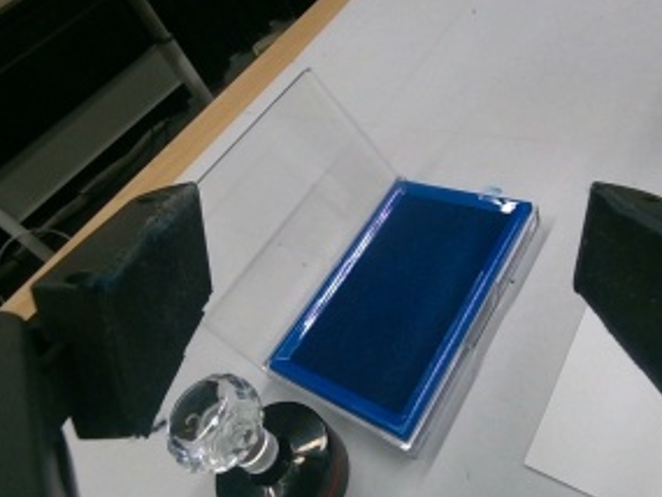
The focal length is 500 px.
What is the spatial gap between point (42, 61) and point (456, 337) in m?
1.709

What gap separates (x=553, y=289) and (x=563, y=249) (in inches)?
0.95

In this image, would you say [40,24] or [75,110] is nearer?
[40,24]

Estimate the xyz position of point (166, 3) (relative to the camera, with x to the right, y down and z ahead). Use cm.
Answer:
(-58.8, -88.0, 183.4)

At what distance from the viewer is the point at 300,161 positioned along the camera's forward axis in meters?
0.273

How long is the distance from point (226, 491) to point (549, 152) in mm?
244

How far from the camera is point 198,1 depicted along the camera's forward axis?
1.949m

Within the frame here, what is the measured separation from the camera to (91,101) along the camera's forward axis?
5.441 feet

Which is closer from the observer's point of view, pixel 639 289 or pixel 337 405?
pixel 639 289

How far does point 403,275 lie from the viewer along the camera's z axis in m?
0.253

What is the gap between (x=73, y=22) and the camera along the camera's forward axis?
5.145ft

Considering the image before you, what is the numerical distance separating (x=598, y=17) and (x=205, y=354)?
356 mm

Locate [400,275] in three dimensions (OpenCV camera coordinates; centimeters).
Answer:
(3.6, 1.4, 25.4)

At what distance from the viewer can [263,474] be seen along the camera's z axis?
0.646 ft

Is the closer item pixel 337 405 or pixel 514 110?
pixel 337 405

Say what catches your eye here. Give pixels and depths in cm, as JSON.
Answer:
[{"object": "stamp", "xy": [252, 444], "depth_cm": 17.4}]

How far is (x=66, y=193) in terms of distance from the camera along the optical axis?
5.841 feet

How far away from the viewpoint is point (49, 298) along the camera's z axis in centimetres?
7.0
